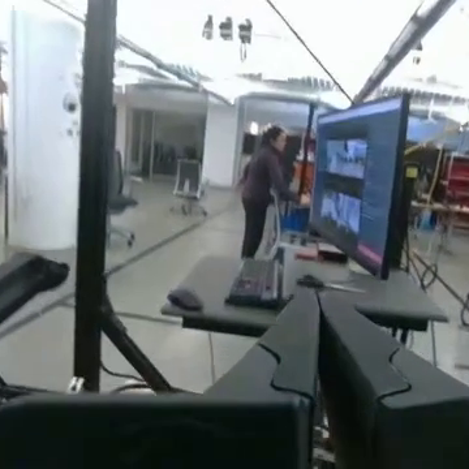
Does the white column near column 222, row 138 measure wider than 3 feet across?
No.
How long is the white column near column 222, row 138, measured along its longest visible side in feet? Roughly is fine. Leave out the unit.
3
